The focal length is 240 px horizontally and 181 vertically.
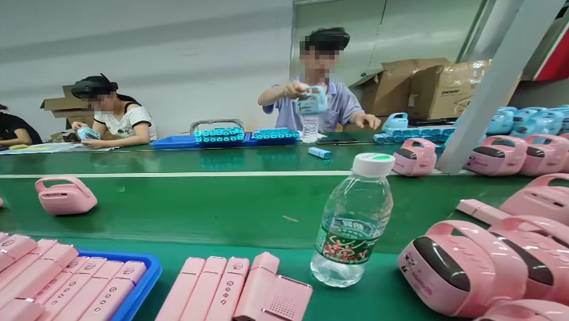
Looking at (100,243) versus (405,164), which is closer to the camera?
(100,243)

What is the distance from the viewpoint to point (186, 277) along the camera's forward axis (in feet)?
0.87

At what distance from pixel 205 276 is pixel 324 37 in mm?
1251

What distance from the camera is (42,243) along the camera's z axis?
247 mm

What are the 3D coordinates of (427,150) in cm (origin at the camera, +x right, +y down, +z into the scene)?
(34.2, -1.9, 73.8)

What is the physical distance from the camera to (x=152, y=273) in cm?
25.4

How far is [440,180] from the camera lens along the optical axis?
0.83 m

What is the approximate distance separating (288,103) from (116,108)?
3.171 ft

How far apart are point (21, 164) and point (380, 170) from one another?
1.89m

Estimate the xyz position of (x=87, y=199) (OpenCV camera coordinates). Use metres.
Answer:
(-0.455, 0.109, 0.452)

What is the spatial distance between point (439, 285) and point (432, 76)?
2.74 metres

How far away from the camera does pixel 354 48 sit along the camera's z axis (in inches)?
128.94

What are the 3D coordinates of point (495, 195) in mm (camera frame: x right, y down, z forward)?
(571, 147, 835)

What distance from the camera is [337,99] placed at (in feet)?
4.99

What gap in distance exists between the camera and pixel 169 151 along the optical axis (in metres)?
1.18

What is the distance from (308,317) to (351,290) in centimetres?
7.4

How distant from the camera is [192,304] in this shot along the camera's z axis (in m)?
0.23

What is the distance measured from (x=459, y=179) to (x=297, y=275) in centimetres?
69.6

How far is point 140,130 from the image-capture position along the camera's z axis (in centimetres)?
129.8
